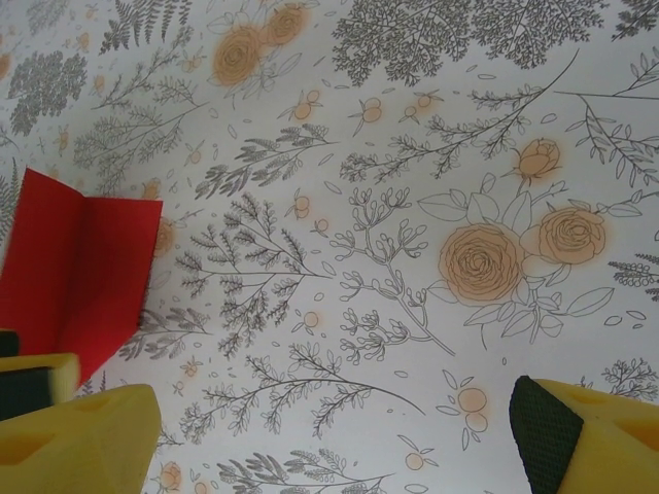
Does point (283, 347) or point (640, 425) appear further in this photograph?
point (283, 347)

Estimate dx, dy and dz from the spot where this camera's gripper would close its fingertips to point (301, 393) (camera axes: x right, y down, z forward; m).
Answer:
(-0.019, 0.048, 0.134)

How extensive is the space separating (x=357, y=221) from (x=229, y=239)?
91mm

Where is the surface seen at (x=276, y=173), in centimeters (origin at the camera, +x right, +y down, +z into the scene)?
(-3.6, -4.7, 25.6)

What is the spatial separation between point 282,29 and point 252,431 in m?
0.259

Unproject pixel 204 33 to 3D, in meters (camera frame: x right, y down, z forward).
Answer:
(-0.097, -0.162, 0.303)

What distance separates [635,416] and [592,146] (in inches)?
5.86

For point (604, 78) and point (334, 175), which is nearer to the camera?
point (604, 78)

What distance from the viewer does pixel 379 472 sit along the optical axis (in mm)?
203

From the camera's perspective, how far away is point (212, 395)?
0.254 metres

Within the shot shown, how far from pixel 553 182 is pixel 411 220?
6.9cm

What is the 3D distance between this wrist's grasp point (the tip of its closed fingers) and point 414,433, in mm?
126

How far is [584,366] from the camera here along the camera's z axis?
6.76 inches

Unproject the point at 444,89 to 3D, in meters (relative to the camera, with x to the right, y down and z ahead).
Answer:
(0.060, -0.085, 0.216)

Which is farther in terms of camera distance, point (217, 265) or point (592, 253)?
point (217, 265)

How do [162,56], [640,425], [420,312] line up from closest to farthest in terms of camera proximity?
[640,425], [420,312], [162,56]

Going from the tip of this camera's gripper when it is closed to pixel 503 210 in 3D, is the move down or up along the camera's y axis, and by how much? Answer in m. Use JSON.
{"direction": "up", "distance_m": 0.053}

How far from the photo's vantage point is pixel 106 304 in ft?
1.001

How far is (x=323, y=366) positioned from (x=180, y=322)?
11.1 centimetres

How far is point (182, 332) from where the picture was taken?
0.272 meters

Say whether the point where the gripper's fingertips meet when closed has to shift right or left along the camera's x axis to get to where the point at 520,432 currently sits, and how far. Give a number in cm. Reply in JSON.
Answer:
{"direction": "right", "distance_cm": 4.1}

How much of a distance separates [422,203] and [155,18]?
0.282m

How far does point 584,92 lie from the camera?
0.186 meters

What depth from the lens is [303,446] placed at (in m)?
0.223

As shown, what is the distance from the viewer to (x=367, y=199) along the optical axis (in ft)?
0.744

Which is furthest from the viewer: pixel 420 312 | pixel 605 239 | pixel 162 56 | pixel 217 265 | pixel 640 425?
pixel 162 56

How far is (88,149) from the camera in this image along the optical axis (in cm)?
34.6
